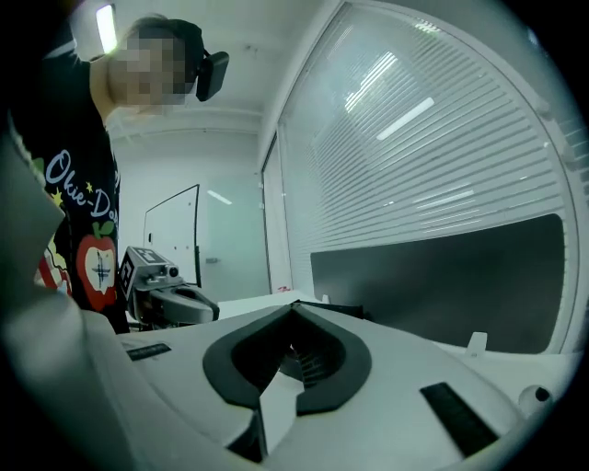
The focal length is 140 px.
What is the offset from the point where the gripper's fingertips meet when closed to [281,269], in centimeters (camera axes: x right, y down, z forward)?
(-16.5, 41.9, 166.7)

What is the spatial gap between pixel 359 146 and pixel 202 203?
204.7 centimetres

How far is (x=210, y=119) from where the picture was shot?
5.999 ft

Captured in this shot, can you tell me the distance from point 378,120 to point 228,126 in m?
2.721

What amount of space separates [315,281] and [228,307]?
1.577ft

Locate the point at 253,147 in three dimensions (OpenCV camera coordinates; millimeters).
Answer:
(-710, -1505, 2149)

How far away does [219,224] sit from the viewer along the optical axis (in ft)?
5.892

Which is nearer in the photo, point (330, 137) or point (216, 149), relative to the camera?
point (330, 137)

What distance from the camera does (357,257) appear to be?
0.417m

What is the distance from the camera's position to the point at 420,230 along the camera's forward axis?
10.62 inches

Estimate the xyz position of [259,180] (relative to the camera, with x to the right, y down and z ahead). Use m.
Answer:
(-0.532, -0.825, 2.046)

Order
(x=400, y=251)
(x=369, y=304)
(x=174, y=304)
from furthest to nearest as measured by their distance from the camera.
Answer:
(x=369, y=304)
(x=400, y=251)
(x=174, y=304)

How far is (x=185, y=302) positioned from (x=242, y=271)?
1791mm

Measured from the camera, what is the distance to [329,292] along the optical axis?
55.4 cm

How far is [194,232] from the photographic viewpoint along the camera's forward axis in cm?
102.5

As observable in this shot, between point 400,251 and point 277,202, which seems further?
point 277,202

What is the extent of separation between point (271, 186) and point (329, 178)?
1.275m

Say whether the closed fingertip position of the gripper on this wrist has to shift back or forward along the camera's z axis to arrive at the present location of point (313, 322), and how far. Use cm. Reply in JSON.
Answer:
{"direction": "back", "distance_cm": 2.5}

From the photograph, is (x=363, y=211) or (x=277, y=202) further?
(x=277, y=202)

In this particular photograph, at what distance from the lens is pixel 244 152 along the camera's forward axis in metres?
2.077

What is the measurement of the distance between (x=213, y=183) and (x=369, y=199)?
2145mm

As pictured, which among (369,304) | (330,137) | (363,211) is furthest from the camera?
(330,137)

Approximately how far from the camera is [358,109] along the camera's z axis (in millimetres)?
390

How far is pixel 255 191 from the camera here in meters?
1.999

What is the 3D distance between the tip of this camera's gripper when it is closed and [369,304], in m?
0.392

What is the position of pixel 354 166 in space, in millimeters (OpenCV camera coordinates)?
(220, -248, 455)

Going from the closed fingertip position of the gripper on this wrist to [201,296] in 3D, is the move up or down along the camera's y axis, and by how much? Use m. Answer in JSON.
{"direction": "down", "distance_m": 0.043}
